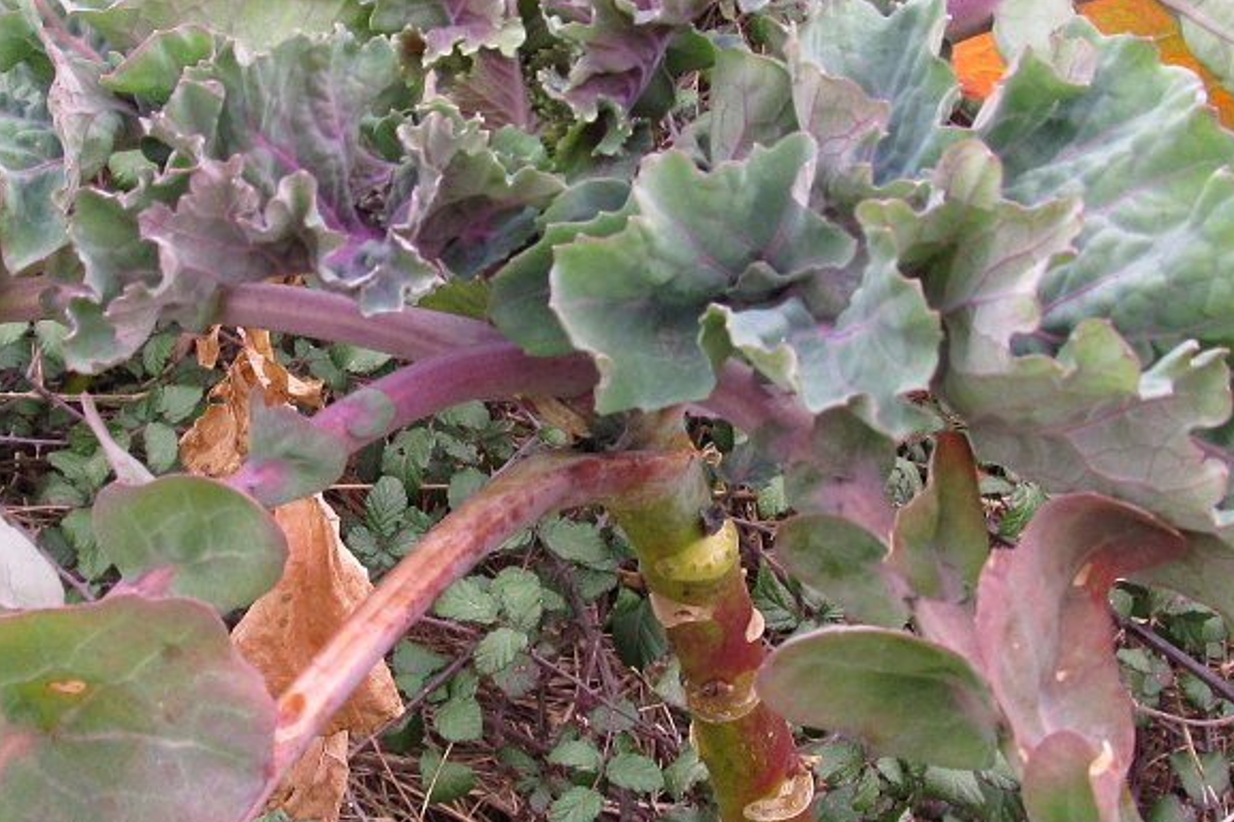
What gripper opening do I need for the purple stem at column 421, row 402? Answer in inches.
Around 0.6 inches across.
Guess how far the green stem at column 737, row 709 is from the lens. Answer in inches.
I'd say 31.0 inches.
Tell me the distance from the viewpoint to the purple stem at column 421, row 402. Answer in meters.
Maybe 0.680 meters.
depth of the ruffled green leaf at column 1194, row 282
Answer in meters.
That's 0.588 meters.
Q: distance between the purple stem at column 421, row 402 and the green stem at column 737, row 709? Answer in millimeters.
About 170 millimeters apart.
